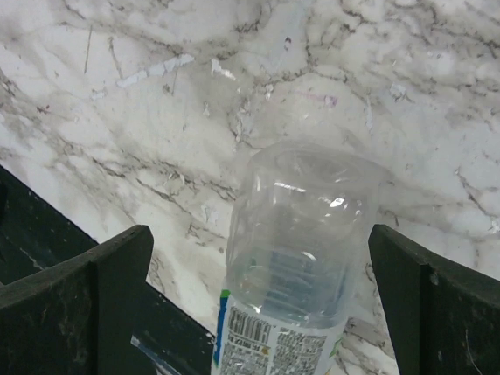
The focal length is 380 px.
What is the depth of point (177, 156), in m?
0.247
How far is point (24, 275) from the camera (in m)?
0.352
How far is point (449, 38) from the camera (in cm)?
16.8
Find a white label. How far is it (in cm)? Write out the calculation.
Pixel: (274, 357)
Edges: (216, 340), (329, 370)
Size in pixels = √((329 − 216)² + (370 − 340)²) = 117 px
Actual size ≈ 5.9 cm
Depth = focal length × actual size ÷ size in pixels = 380 × 5.9 ÷ 117 = 19.2 cm
